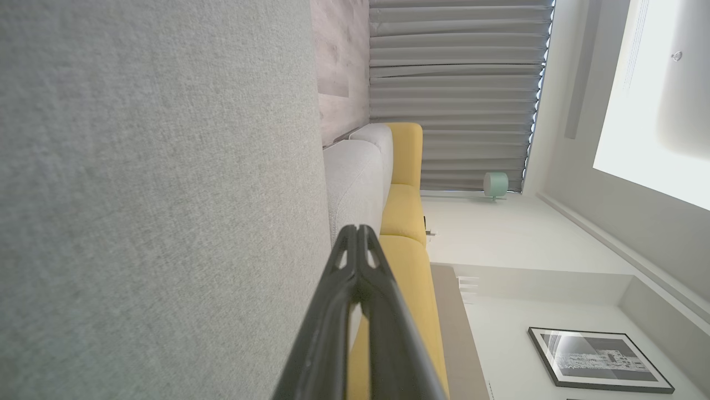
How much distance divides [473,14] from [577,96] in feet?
4.71

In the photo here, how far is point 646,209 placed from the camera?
1.97 meters

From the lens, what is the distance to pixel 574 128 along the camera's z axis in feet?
9.30

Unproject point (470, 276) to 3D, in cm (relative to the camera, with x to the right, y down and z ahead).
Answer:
(84.6, 47.3, 196.6)

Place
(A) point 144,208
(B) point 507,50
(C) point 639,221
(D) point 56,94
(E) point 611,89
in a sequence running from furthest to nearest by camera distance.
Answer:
(B) point 507,50, (E) point 611,89, (C) point 639,221, (A) point 144,208, (D) point 56,94

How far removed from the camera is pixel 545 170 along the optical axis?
10.888ft

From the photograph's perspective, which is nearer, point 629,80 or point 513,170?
point 629,80

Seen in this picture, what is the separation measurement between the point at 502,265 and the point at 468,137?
6.482 feet

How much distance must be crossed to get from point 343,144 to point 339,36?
3.185 feet

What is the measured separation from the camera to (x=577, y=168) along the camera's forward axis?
277.9 centimetres

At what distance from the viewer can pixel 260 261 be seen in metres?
0.20

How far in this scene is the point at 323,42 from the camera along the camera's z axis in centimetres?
147.7

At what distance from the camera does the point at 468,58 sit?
3.07 metres

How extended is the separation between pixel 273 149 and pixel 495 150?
12.219 ft

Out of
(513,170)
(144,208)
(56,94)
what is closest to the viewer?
(56,94)

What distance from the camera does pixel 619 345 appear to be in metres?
1.51

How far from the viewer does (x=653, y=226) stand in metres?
1.90

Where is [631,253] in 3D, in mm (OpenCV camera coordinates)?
(2108, 320, 1962)

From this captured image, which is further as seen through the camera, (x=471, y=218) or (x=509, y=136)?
(x=509, y=136)

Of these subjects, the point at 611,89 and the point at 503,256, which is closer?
the point at 503,256

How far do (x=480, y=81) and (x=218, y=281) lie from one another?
3711 millimetres

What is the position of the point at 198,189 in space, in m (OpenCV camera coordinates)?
(-0.084, -0.012, 0.143)

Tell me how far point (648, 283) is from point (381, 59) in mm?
3212
